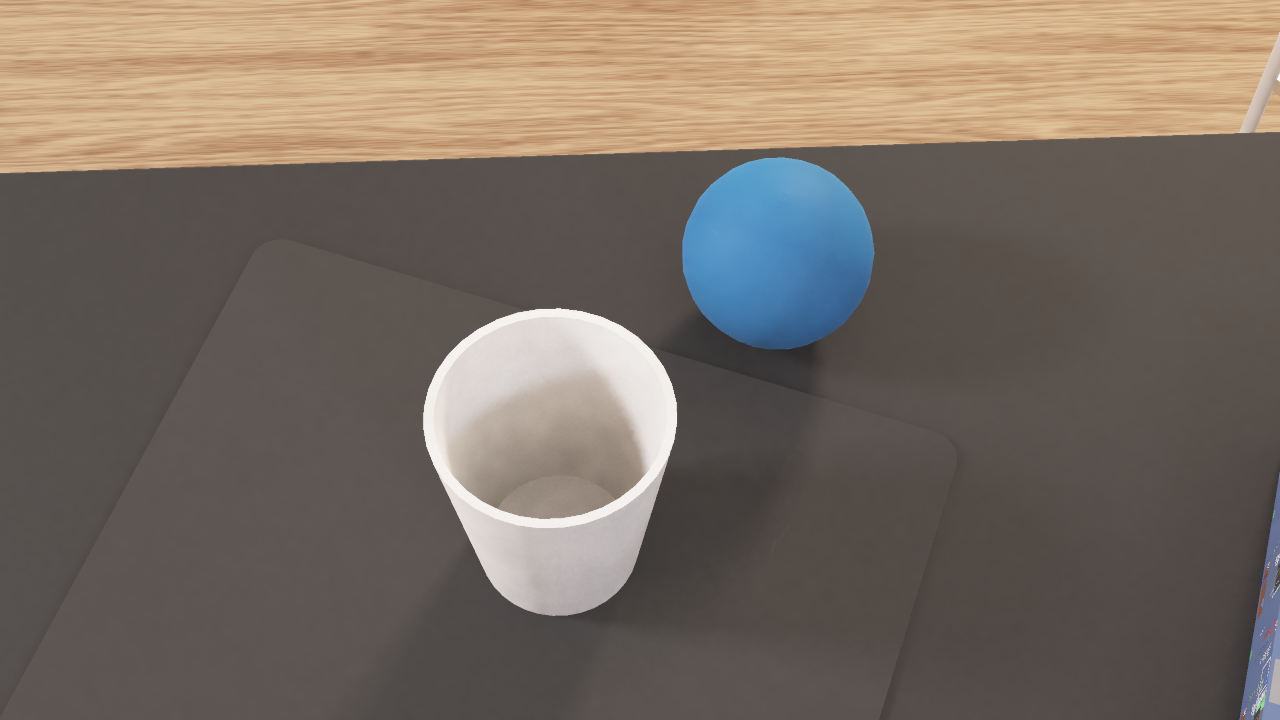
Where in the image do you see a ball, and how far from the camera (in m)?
(777, 253), 0.680 m

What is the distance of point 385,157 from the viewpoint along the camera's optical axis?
1807 millimetres

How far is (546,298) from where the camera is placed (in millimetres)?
743

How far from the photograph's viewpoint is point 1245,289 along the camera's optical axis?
2.446ft

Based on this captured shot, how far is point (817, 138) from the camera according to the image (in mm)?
1819

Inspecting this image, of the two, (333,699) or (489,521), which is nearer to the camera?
(489,521)

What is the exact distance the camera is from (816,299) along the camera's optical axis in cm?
68.6

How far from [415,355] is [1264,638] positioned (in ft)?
0.993

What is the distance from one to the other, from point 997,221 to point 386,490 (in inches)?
9.75

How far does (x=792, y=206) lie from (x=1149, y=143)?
177mm

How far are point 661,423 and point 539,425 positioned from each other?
6.3 cm

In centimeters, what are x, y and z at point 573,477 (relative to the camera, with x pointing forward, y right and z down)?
(69.7, -2.3, 4.0)

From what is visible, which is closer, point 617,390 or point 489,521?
point 489,521

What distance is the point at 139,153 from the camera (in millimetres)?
1809

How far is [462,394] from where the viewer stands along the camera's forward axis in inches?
25.12

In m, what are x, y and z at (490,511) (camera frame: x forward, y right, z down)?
(0.598, -0.044, 0.044)

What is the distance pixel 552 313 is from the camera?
0.635m
